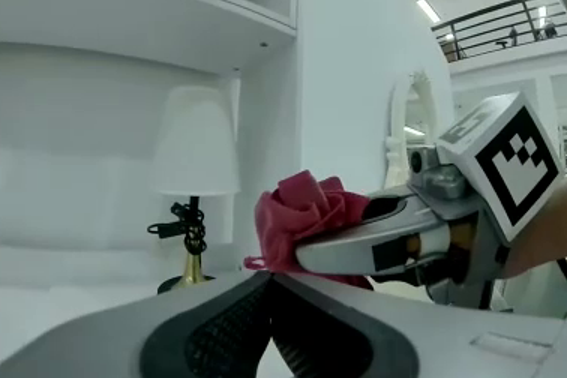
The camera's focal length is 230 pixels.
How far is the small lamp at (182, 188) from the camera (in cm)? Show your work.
True size ≈ 12.4 cm
Opposite edges: (153, 187), (235, 192)
Size in pixels = √((235 − 153)² + (192 − 187)²) = 82 px
Depth = focal length × true size ÷ size in pixels = 230 × 12.4 ÷ 82 = 34.8 cm
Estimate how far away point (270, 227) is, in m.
0.158
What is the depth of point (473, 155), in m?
0.101
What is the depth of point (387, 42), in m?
0.960
